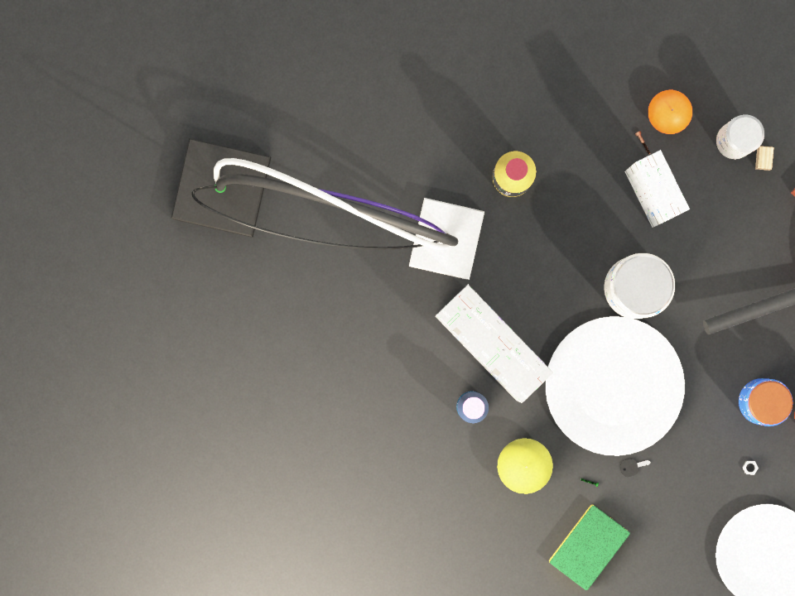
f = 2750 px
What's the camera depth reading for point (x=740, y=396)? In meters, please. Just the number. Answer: 3.92
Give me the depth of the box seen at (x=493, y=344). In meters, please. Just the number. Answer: 3.74
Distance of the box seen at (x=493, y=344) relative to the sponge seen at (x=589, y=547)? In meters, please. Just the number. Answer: 0.37
